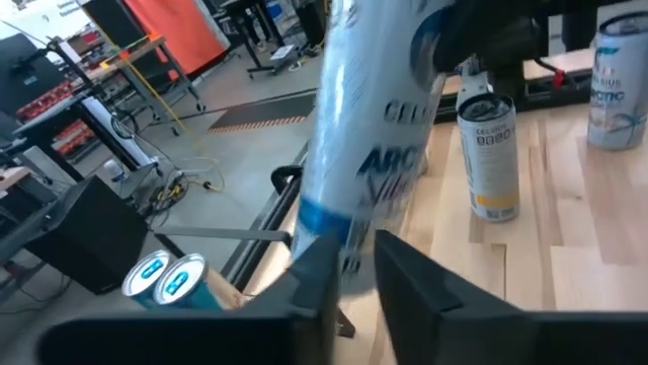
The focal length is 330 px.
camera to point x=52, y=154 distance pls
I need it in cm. 262.2 centimeters
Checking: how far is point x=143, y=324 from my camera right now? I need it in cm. 3.5 centimeters
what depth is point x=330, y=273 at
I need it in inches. 2.9 inches
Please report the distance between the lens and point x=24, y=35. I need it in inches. 98.6 inches
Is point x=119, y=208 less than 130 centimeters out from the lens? Nope
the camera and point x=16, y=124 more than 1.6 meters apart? Yep
